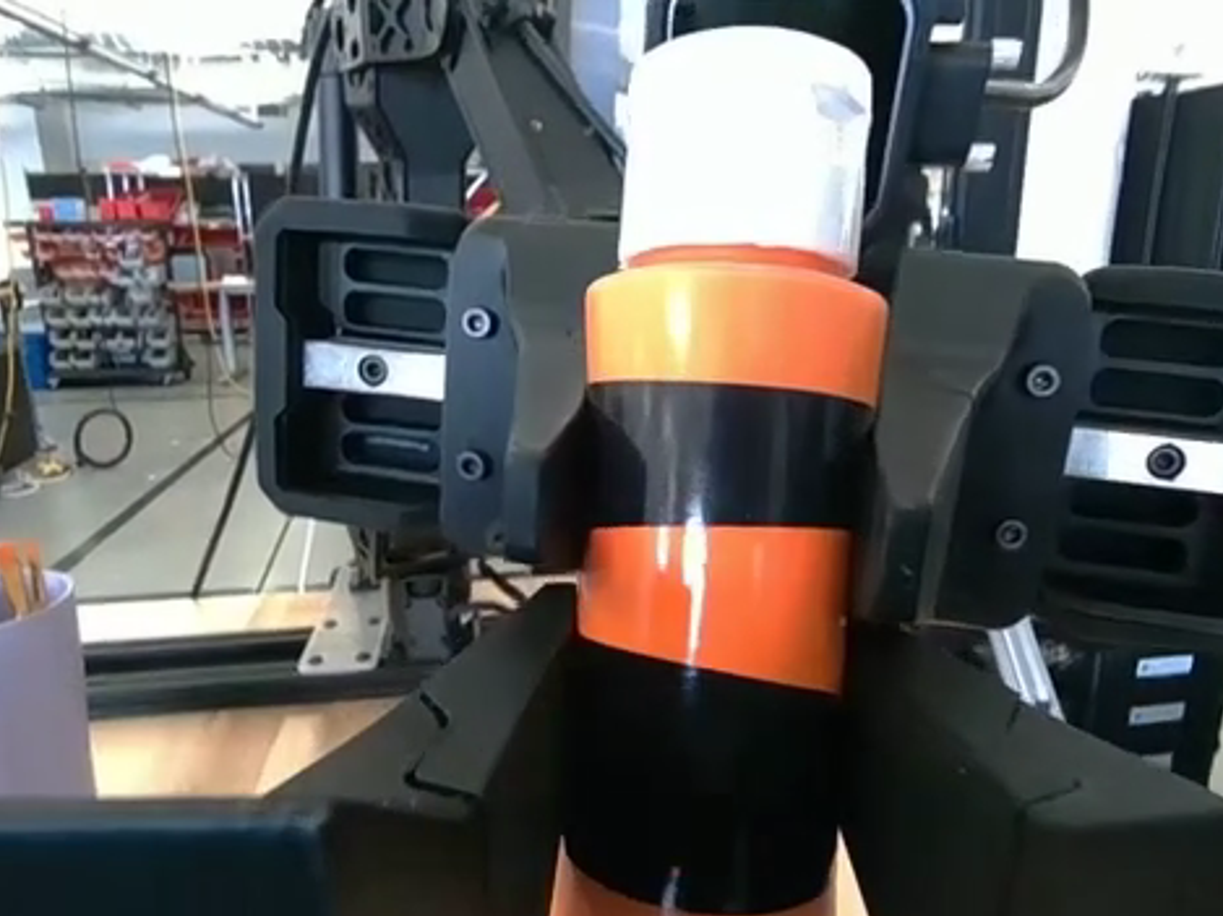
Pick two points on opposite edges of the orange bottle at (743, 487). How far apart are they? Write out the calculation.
Physical span ≈ 2.7 cm
Endpoints: (598, 479), (855, 494)
Apparent span = sqrt((855 - 598)^2 + (494 - 479)^2) = 257 px
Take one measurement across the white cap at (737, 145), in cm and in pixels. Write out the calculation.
Physical span ≈ 2.6 cm
Endpoints: (628, 142), (865, 150)
Apparent span = sqrt((865 - 628)^2 + (150 - 142)^2) = 237 px
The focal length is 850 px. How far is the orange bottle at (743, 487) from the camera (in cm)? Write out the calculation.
Depth = focal length * physical span / apparent span = 850 * 2.7 / 257 = 8.9 cm
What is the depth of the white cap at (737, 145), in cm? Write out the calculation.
Depth = focal length * physical span / apparent span = 850 * 2.6 / 237 = 9.3 cm
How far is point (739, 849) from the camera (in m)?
0.08
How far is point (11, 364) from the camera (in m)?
3.73
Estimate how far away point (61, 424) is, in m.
4.33
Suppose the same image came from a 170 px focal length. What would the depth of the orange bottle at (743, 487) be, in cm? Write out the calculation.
Depth = focal length * physical span / apparent span = 170 * 2.7 / 257 = 1.8 cm
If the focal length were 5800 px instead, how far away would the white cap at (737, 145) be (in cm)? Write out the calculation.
Depth = focal length * physical span / apparent span = 5800 * 2.6 / 237 = 63.6 cm
